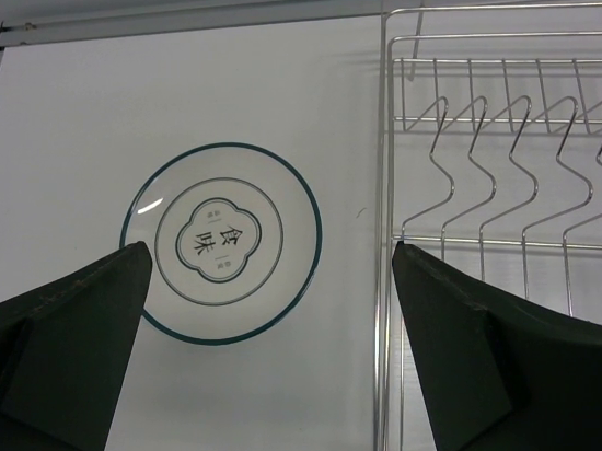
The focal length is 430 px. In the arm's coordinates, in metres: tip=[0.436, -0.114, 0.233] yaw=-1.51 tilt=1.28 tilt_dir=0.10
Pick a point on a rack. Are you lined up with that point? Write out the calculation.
Rack: pixel (507, 146)
Going straight down, the gripper lands at: (310, 330)
Offset right in the picture ≈ 0.184 m
Offset up in the picture ≈ 0.154 m
Picture right, in the arm's axes = (cos(yaw), sin(yaw)) = (cos(-1.51), sin(-1.51)) = (0.061, -0.998)
Picture up, in the arm's axes = (-sin(yaw), cos(yaw)) = (0.998, 0.061)
Move = offset right * picture right + offset up * picture up = 0.184 * (0.061, -0.998) + 0.154 * (0.998, 0.061) = (0.165, -0.174) m
Goal = tip + move = (0.436, -0.114) + (0.165, -0.174) = (0.601, -0.288) m
Length of the move = sqrt(0.165^2 + (-0.174)^2) = 0.240 m
Lined up (within 0.02 m)? 0.240 >= 0.02, so no
